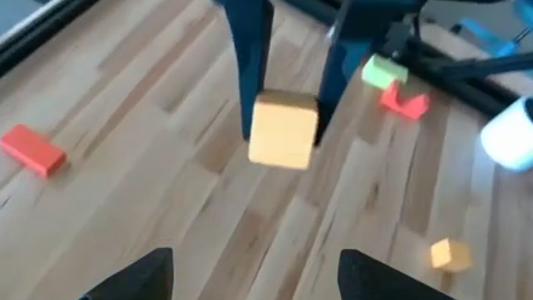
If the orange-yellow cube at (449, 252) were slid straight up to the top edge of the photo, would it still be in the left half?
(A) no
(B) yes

A

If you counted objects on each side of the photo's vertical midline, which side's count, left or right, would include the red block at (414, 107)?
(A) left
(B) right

B

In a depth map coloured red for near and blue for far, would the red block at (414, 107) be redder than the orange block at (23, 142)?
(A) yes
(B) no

B

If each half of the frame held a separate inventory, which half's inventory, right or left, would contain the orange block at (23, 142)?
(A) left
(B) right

A

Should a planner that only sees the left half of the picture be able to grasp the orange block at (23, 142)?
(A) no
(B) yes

B

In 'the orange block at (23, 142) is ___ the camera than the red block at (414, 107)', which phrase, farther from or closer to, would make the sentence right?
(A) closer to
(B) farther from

A

